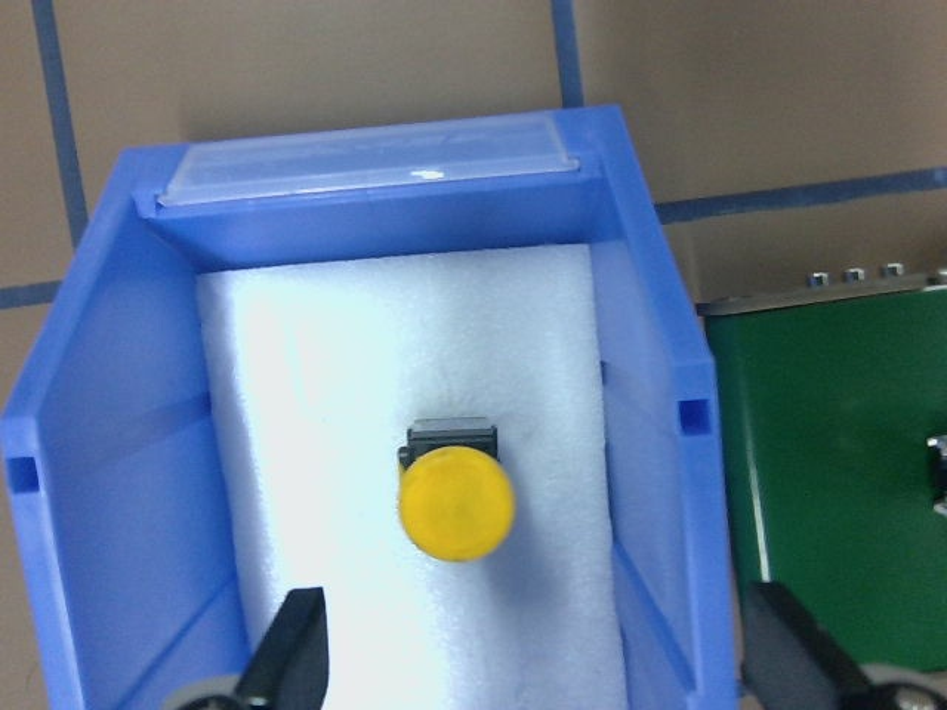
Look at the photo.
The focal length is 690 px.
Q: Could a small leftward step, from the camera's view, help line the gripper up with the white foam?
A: yes
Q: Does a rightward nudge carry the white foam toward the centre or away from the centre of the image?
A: toward the centre
